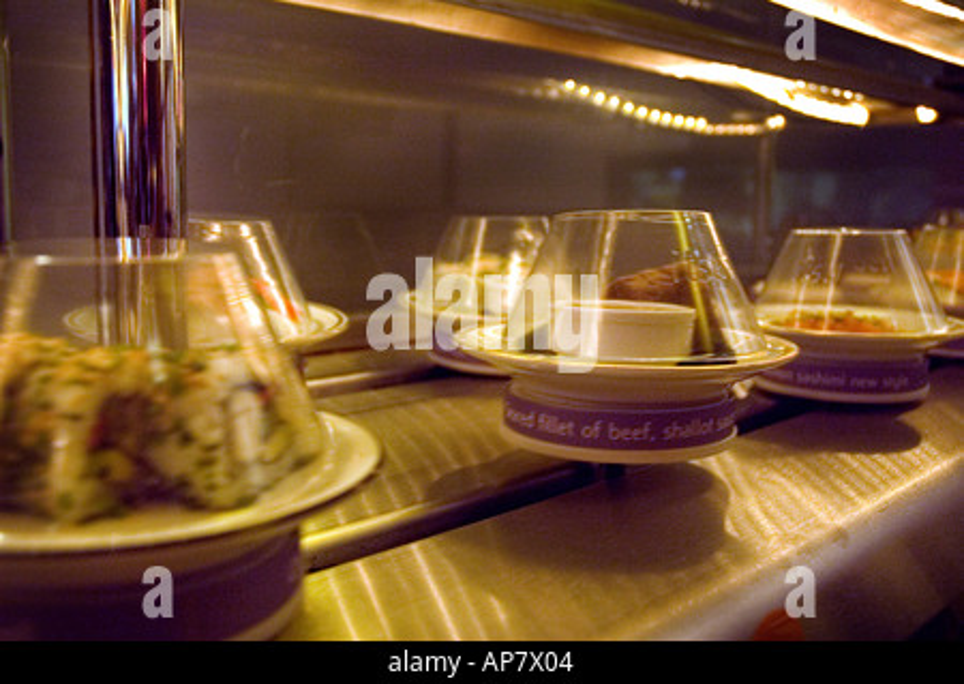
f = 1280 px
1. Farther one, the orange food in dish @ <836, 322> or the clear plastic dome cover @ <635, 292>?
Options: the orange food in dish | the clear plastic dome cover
the orange food in dish
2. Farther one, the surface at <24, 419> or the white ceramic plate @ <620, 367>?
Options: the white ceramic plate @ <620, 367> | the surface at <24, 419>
the white ceramic plate @ <620, 367>
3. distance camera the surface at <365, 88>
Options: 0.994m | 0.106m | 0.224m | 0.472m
0.994m
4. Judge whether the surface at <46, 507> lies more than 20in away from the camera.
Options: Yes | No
No
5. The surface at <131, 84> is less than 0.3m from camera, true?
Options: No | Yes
No
